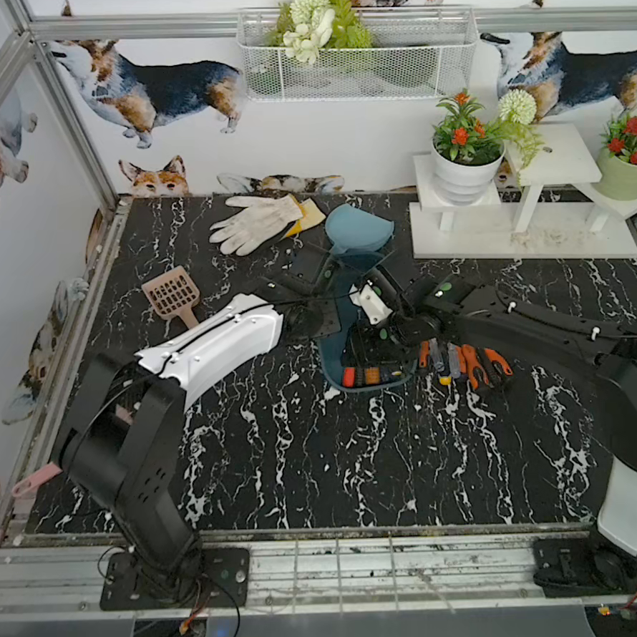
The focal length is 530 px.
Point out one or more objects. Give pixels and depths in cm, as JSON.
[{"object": "green white artificial plant", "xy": [312, 20], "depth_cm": 81.1}, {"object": "white potted red flowers", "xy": [466, 149], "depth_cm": 88.8}, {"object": "white work glove", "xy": [258, 220], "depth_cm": 117.0}, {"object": "blue plastic dustpan scoop", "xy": [348, 229], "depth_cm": 117.8}, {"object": "brown slotted scoop", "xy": [174, 293], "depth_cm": 107.2}, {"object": "green potted red flowers", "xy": [634, 149], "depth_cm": 93.3}]
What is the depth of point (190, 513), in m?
0.809
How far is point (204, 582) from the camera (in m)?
0.744
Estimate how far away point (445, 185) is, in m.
0.963
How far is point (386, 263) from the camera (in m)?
0.713
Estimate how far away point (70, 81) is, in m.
1.037
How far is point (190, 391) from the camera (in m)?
0.500
